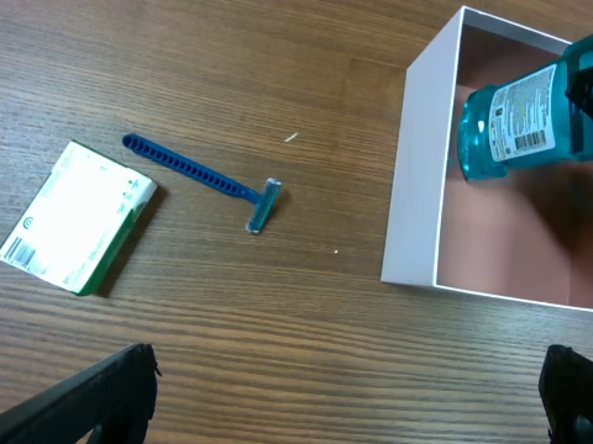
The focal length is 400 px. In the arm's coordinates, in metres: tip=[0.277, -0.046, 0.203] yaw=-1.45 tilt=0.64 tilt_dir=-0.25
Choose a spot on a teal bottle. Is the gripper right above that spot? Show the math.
Teal bottle: pixel (524, 131)
Spot straight below the gripper: (274, 303)
Gap right in the picture ≈ 0.159 m
Gap up in the picture ≈ 0.121 m
Picture right, in the arm's axes = (cos(yaw), sin(yaw)) = (cos(-1.45), sin(-1.45)) = (0.121, -0.993)
Picture up, in the arm's axes = (-sin(yaw), cos(yaw)) = (0.993, 0.121)
Move = gap right × picture right + gap up × picture up = 0.159 × (0.121, -0.993) + 0.121 × (0.993, 0.121) = (0.139, -0.143) m
Goal = tip + move = (0.277, -0.046) + (0.139, -0.143) = (0.416, -0.189) m
Length of the move = √(0.139² + (-0.143)²) = 0.199 m
Lined up (within 0.02 m)? 0.199 ≥ 0.02, so no
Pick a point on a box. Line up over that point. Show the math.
Box: pixel (73, 227)
Spot straight below the gripper: (274, 303)
Gap right in the picture ≈ -0.130 m
Gap up in the picture ≈ 0.050 m
Picture right, in the arm's axes = (cos(yaw), sin(yaw)) = (cos(-1.45), sin(-1.45)) = (0.121, -0.993)
Picture up, in the arm's axes = (-sin(yaw), cos(yaw)) = (0.993, 0.121)
Move = gap right × picture right + gap up × picture up = -0.130 × (0.121, -0.993) + 0.050 × (0.993, 0.121) = (0.034, 0.135) m
Goal = tip + move = (0.277, -0.046) + (0.034, 0.135) = (0.311, 0.089) m
Length of the move = √(0.034² + 0.135²) = 0.139 m
Lined up already (within 0.02 m)? 0.139 ≥ 0.02, so no
